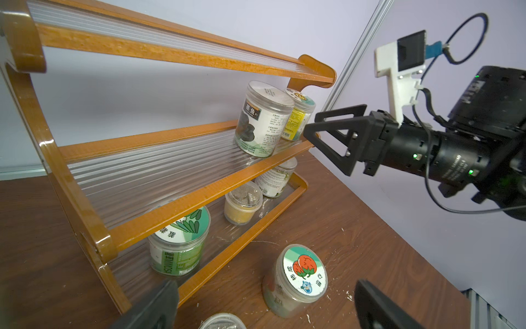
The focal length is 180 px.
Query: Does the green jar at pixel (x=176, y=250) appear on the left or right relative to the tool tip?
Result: Left
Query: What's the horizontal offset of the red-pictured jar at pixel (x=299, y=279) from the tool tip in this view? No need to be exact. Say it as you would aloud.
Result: Right: two inches
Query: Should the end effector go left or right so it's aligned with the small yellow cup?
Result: Left
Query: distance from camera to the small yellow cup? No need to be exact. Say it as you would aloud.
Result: Fourteen inches
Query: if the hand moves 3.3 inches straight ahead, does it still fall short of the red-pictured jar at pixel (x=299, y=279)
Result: Yes
